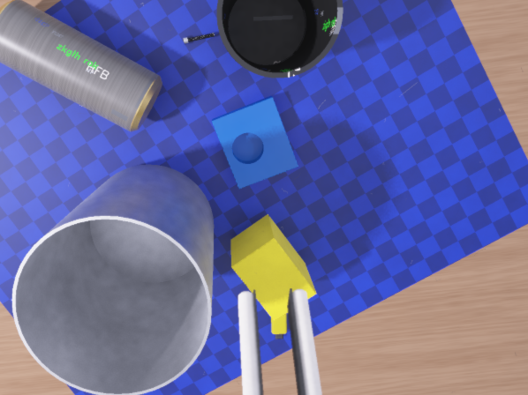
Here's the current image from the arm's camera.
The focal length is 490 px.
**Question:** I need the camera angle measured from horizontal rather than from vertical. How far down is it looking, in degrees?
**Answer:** 74

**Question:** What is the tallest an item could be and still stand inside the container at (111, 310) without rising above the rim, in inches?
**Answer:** 6

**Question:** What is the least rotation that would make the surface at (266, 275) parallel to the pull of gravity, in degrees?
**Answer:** 90

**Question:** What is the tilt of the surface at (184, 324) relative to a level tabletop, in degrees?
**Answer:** 89

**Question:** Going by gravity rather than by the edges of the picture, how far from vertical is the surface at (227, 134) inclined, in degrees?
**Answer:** 90

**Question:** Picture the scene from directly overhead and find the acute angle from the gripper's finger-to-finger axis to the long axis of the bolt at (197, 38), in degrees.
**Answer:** 9

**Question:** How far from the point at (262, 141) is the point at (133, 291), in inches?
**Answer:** 7

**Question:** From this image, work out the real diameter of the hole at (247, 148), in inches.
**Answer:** 1

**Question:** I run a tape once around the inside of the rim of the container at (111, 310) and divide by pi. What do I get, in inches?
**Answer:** 5

